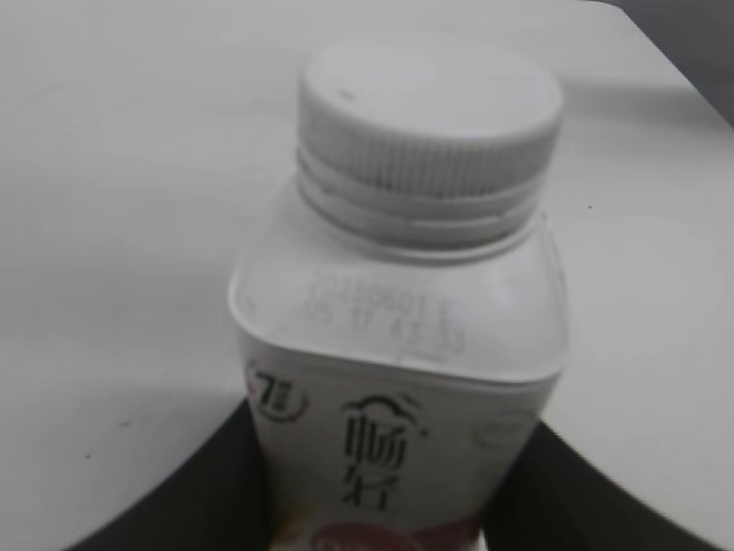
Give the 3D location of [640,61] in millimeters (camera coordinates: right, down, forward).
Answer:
(191, -136, 397)

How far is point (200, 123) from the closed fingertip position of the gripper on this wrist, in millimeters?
219

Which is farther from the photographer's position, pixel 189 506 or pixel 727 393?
pixel 727 393

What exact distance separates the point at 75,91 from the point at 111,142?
6.3cm

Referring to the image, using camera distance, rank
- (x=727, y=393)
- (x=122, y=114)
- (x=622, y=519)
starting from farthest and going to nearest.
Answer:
(x=122, y=114), (x=727, y=393), (x=622, y=519)

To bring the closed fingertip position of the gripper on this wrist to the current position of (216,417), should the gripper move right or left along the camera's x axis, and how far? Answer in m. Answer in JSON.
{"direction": "left", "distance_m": 0.046}

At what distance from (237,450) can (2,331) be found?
0.136 metres

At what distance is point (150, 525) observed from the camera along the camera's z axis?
7.1cm

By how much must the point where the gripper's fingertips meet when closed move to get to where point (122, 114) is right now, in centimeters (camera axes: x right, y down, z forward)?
(-12.9, -10.9, 17.3)

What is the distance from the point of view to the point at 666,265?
0.780ft

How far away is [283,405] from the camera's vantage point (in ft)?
0.277

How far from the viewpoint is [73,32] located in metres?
0.369

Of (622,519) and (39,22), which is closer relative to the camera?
(622,519)

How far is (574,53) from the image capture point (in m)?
0.399

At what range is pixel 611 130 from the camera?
32.0 cm

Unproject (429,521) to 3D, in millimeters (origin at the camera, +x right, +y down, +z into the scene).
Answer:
(10, 43, 92)

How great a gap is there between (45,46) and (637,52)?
0.397m

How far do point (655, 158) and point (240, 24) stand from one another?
0.279m

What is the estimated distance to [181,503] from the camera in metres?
0.076

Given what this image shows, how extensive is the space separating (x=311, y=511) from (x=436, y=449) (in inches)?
1.04

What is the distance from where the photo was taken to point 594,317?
8.22 inches

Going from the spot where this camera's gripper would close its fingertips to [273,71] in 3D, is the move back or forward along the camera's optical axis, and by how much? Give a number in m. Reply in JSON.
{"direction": "forward", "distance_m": 0.219}

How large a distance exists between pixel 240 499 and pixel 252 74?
0.296m

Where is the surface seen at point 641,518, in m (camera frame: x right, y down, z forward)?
(0.035, 0.033, 0.072)

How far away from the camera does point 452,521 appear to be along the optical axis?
0.304 feet

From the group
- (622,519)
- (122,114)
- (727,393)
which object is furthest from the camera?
(122,114)
